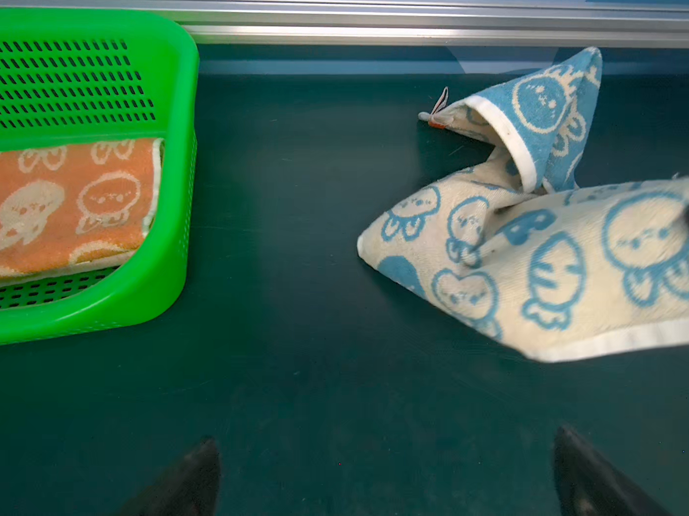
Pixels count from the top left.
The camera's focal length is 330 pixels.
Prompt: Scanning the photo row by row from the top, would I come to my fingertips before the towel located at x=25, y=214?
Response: No.

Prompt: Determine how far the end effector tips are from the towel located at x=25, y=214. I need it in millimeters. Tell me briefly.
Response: Estimated at 342 millimetres.

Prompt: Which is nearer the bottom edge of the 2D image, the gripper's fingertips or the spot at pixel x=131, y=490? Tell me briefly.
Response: The spot at pixel x=131, y=490 is nearer the bottom of the 2D image than the gripper's fingertips.

